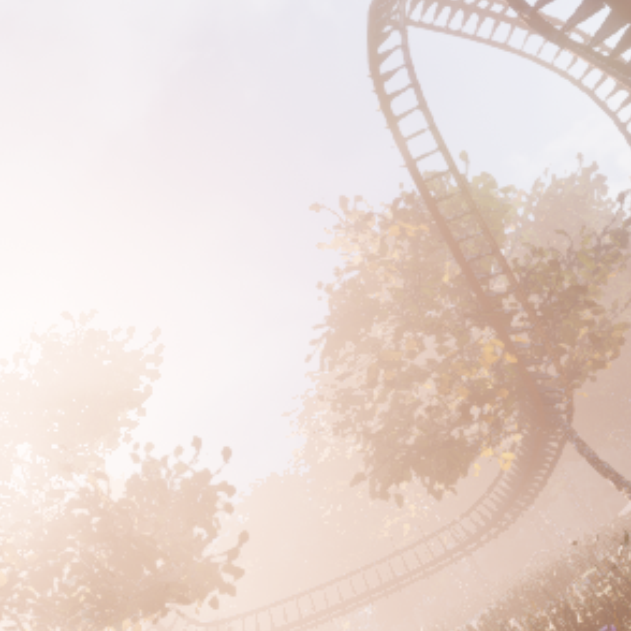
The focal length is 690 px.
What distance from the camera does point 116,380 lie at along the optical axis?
2520 centimetres

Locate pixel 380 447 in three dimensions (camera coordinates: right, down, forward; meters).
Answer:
(2.96, 5.87, 33.76)

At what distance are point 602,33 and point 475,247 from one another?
2151cm

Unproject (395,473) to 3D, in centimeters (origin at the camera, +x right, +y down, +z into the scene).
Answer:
(338, 653, 3144)

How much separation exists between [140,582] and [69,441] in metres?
4.87

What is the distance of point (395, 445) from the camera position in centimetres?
3298

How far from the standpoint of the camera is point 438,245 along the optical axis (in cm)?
3226

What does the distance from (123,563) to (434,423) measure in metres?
16.9

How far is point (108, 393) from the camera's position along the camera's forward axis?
2564cm

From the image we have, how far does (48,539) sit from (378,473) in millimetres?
18120

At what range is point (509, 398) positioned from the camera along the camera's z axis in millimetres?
30183

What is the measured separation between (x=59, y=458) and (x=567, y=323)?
22564 mm

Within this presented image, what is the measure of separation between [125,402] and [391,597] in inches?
2703

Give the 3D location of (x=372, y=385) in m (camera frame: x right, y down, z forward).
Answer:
(2.38, 2.79, 30.80)

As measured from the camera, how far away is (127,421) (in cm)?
2662

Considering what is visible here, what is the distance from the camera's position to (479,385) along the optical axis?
96.3 feet

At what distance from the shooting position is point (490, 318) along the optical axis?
28.3 meters

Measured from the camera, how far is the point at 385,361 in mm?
30059
